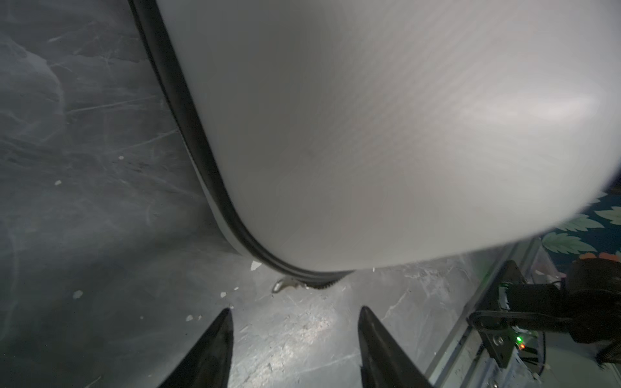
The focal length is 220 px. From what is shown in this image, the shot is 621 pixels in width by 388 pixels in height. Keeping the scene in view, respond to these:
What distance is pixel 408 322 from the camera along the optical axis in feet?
0.858

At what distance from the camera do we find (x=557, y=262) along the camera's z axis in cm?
53.5

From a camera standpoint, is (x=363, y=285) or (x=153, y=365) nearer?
(x=153, y=365)

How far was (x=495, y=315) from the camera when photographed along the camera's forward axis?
0.307 metres

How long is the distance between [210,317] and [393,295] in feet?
0.684

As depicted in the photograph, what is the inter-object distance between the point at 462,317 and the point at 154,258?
394 mm

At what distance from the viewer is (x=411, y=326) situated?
262 millimetres

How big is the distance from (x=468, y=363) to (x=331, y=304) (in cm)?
22.6

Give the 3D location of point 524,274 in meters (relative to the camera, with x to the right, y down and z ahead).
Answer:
(0.459, 0.151, 0.442)

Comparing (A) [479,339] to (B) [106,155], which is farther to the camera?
(A) [479,339]

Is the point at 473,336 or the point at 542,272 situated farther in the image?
the point at 542,272

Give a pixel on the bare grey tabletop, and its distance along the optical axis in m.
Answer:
(84, 168), 0.161 m

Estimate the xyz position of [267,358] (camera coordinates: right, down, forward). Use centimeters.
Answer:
(-2.6, 12.6, 17.9)

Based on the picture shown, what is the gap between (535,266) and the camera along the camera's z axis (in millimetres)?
477

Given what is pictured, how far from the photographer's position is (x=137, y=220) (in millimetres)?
167

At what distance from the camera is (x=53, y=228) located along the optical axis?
5.65 inches

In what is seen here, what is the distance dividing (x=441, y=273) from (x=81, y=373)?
15.49 inches

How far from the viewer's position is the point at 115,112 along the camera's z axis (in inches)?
7.17
